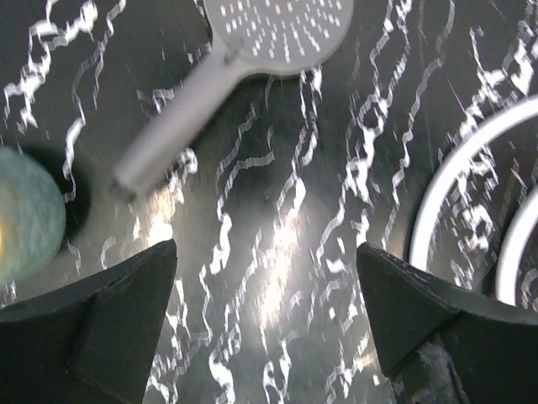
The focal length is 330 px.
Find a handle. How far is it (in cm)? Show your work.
Pixel: (143, 167)
Edges: (164, 109), (196, 135)
Apparent size = √((196 − 164)² + (135 − 109)²) = 41 px
True size ≈ 3.2 cm
Distance from the camera = focal length × true size / apparent size = 330 × 3.2 / 41 = 25.8 cm
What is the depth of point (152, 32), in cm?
26.7
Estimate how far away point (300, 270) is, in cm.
30.9
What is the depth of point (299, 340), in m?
0.319
